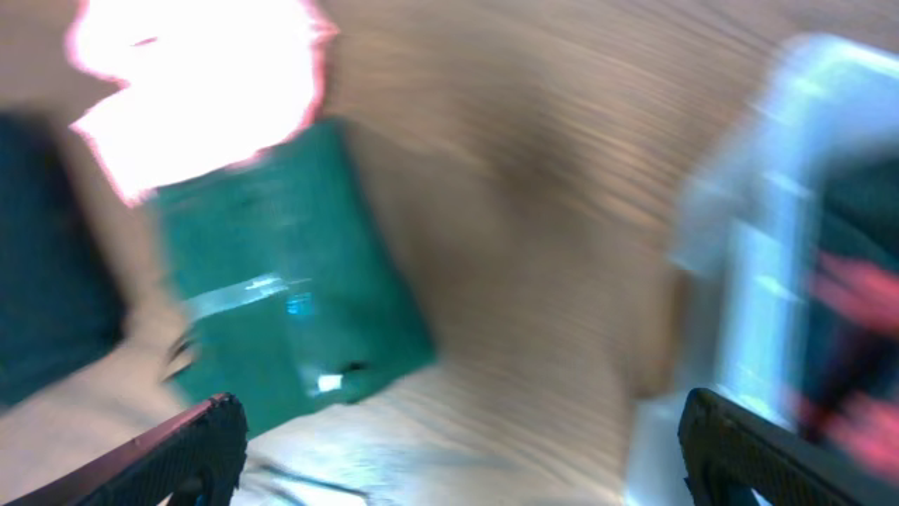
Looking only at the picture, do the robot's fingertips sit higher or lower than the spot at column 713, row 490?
In the picture, the robot's fingertips appear higher than the spot at column 713, row 490.
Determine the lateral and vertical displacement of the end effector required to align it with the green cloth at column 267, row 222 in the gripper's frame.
The gripper should go 10.6 centimetres to the left and 2.7 centimetres down.
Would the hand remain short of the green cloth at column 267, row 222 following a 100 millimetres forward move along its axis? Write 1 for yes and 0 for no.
1
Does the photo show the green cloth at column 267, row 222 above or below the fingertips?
The green cloth at column 267, row 222 appears above the fingertips in the photo.
